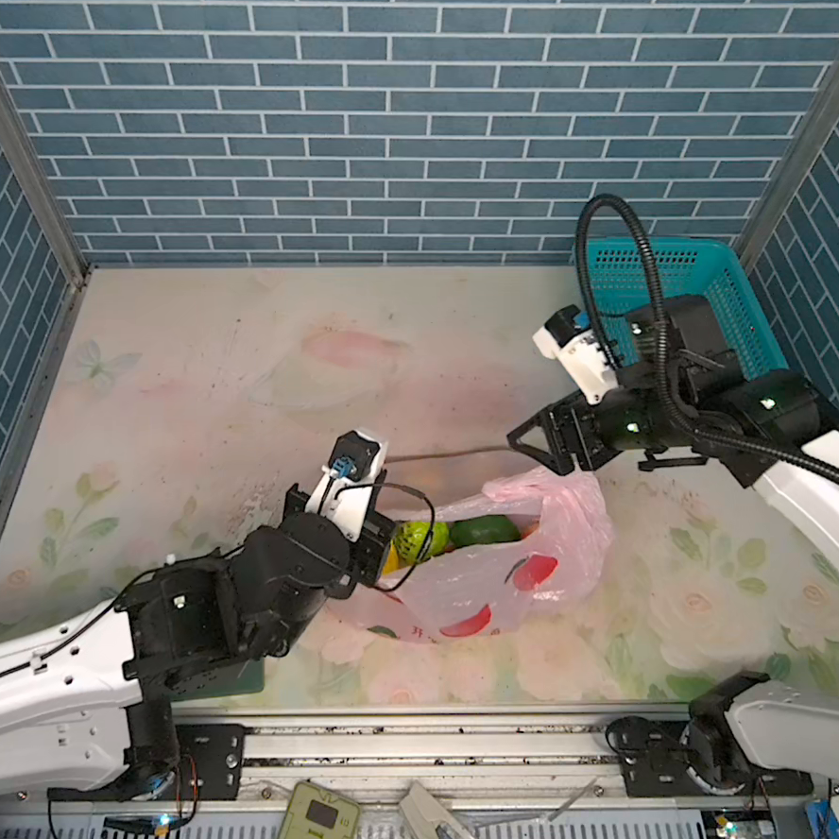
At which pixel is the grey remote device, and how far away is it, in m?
(419, 804), 0.707 m
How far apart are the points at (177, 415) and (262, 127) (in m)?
0.457
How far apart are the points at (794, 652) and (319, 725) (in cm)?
57.1
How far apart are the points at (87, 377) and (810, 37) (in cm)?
116.4
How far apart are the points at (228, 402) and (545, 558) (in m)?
0.542
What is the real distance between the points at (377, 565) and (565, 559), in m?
0.257
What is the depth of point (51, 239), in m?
1.203
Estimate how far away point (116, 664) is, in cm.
47.3
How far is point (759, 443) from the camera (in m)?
0.475
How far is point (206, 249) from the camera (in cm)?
125.9
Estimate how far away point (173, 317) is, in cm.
117.8
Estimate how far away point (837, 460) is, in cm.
48.0
